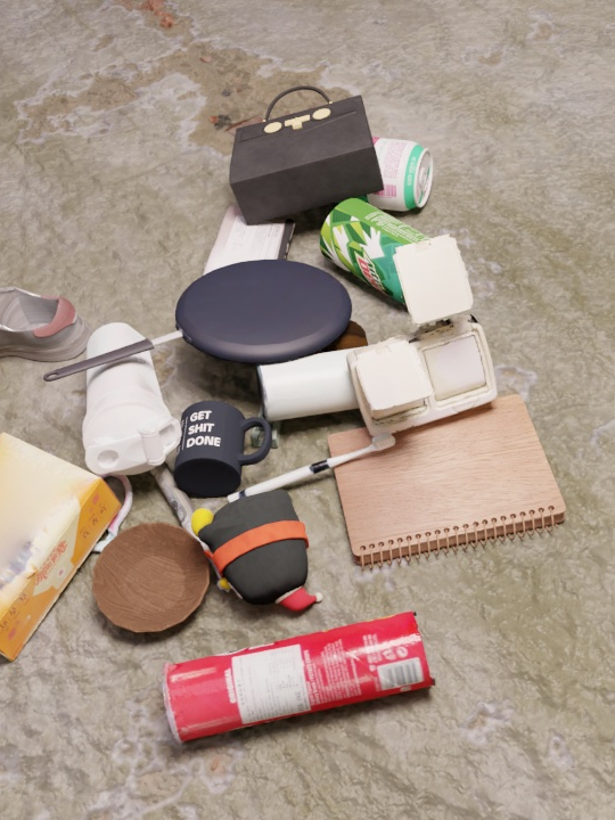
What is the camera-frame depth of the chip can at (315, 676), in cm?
92.9
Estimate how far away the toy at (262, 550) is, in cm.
100.5
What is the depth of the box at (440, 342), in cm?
102.6
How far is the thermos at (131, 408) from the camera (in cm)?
114.6
